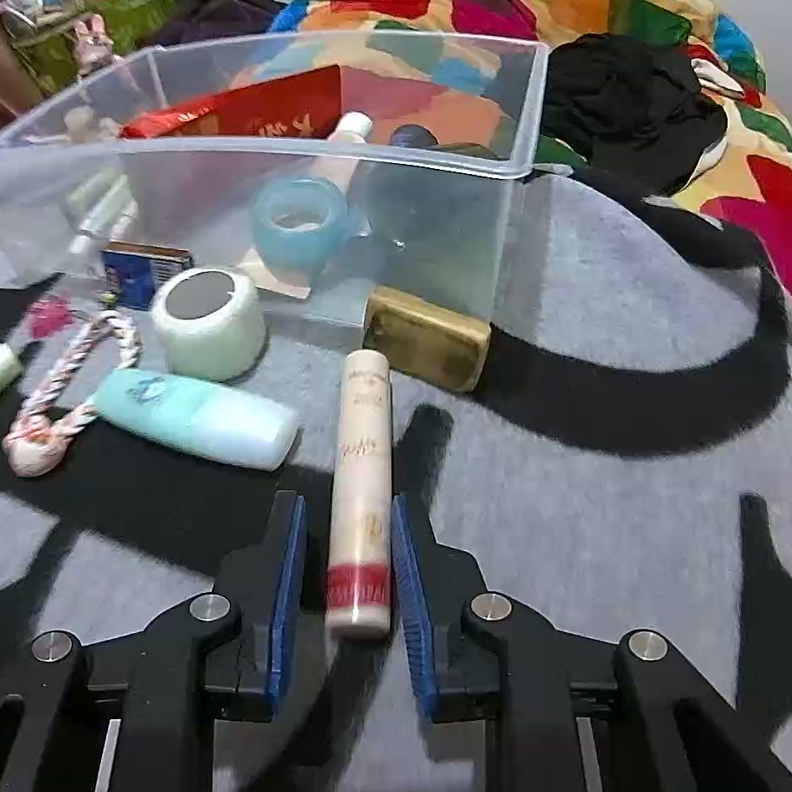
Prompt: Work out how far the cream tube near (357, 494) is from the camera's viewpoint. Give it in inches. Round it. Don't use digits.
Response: Five inches

